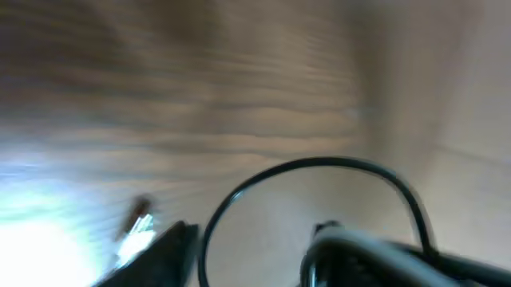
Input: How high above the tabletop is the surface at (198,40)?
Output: 0.0 inches.
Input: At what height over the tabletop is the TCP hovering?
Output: 3.4 inches.
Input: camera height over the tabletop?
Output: 5.7 inches.
